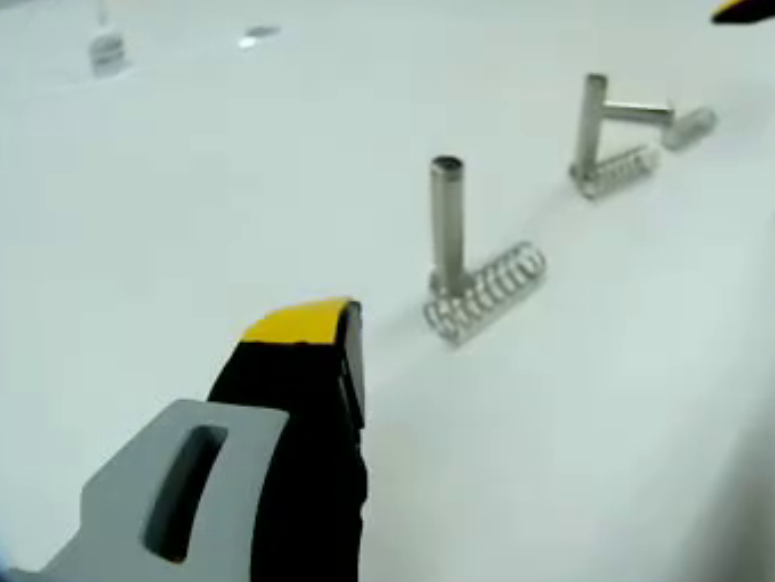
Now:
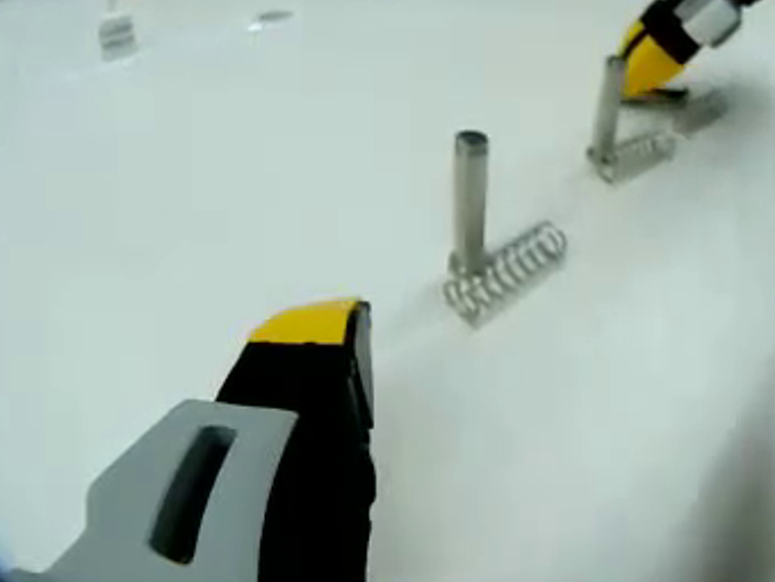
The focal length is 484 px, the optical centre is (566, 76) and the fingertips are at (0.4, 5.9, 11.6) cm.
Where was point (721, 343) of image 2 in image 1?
[705, 357]
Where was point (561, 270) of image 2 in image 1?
[542, 289]
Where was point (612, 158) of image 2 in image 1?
[594, 176]
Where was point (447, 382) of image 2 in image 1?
[432, 396]
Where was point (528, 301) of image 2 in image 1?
[509, 319]
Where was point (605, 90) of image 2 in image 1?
[586, 107]
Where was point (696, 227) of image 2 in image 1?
[681, 241]
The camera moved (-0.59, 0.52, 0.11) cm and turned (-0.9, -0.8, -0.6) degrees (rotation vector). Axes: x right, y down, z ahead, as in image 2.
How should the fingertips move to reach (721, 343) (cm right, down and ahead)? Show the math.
Match in image 1: (705, 357)
Lens distortion: too large to triangulate
Depth ≈ 15.1 cm
Right of the camera ≈ 5.6 cm
Down from the camera ≈ 9.7 cm
Offset = (right, down, depth) − fingertips = (5.6, 9.7, 15.1) − (0.4, 5.9, 11.6) = (5.2, 3.8, 3.5) cm
Between the fingers? no
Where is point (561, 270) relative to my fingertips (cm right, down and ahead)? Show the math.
Match in image 1: (542, 289)
Lens distortion: too large to triangulate
Depth ≈ 18.3 cm
Right of the camera ≈ -0.2 cm
Down from the camera ≈ 7.8 cm
Offset = (right, down, depth) − fingertips = (-0.2, 7.8, 18.3) − (0.4, 5.9, 11.6) = (-0.6, 1.9, 6.7) cm
Between the fingers? no
